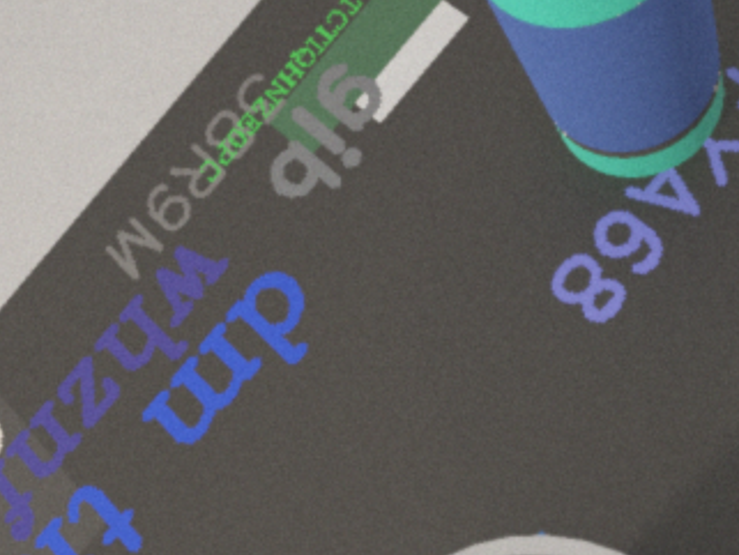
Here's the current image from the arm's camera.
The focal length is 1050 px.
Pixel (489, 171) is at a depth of 310 mm.
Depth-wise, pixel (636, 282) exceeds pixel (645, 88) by 44 mm.
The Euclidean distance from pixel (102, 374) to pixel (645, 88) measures 196 mm.
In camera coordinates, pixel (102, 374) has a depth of 343 mm.
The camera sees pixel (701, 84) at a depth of 257 mm.
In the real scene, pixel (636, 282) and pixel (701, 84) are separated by 58 mm, point to point.
